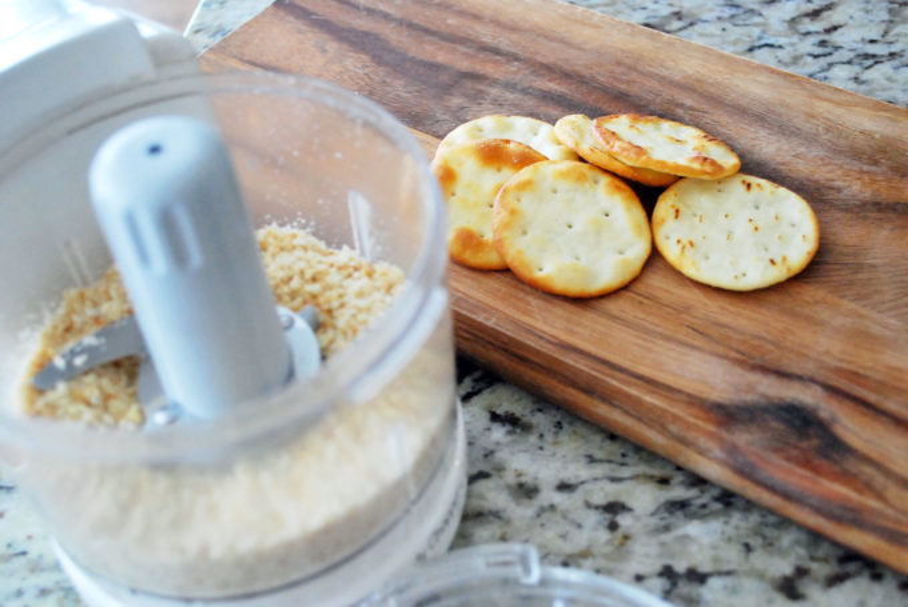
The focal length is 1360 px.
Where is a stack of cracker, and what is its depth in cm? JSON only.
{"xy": [604, 218], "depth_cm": 38.8}
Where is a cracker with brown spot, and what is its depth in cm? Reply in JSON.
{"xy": [735, 231], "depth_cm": 38.9}
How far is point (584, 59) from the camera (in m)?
0.449
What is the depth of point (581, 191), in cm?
39.2
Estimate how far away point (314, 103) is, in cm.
32.8
